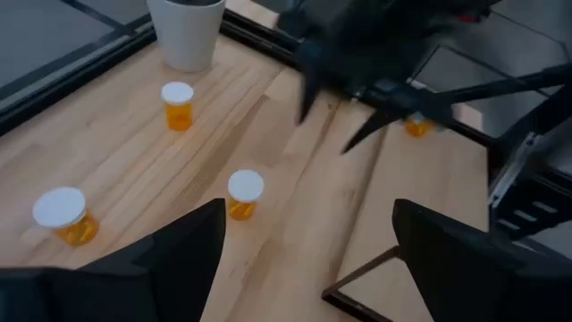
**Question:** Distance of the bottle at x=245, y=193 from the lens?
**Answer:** From where the picture was taken, the bottle at x=245, y=193 is about 14 inches away.

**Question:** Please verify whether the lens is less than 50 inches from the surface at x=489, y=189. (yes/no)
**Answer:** yes

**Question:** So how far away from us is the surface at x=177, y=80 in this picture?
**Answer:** Seen from the camera, the surface at x=177, y=80 lies at a depth of 21 inches.

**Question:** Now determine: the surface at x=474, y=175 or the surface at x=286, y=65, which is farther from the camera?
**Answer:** From the camera's viewpoint, the farther of the surface at x=474, y=175 and the surface at x=286, y=65 is the surface at x=286, y=65.

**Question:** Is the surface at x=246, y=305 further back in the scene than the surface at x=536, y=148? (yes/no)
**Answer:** no

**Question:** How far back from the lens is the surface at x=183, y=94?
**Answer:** The distance from the camera to the surface at x=183, y=94 is 17 inches.

